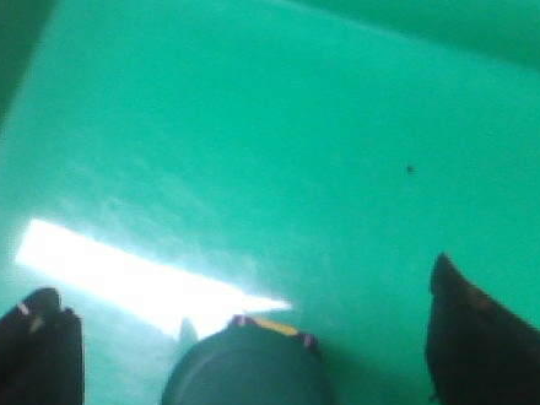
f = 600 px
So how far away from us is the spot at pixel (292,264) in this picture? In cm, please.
21.2 centimetres.
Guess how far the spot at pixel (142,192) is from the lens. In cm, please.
21.5 centimetres.
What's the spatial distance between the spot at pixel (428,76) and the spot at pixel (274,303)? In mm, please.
100 millimetres.
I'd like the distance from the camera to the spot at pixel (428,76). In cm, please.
22.4 centimetres.
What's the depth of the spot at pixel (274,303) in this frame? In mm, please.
209 millimetres.
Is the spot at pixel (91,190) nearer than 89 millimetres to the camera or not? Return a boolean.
False
